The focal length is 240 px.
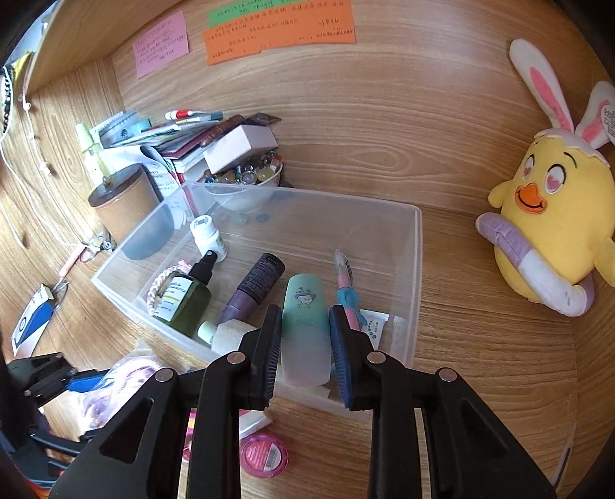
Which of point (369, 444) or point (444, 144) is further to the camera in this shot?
point (444, 144)

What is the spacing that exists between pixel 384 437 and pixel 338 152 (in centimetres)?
30.7

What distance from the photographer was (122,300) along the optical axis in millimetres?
140

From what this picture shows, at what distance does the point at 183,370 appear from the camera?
0.175 m

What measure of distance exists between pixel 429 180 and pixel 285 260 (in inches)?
8.34

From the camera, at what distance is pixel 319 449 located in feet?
0.411

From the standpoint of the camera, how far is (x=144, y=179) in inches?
9.61

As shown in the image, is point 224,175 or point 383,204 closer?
point 383,204

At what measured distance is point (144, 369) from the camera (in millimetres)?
165

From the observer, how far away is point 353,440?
0.416 feet

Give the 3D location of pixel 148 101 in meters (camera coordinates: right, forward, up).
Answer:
(-0.290, 0.307, 0.291)

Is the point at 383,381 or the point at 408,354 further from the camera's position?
the point at 408,354

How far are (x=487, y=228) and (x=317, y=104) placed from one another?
238mm

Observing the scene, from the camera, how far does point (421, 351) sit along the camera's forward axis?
0.167 meters

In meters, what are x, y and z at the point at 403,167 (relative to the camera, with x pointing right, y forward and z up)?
(0.130, 0.271, 0.113)

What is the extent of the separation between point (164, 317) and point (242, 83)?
0.301 meters

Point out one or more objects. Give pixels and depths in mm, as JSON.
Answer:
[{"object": "mint tube", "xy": [305, 307], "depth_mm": 119}]

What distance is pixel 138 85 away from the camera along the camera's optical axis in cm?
28.3
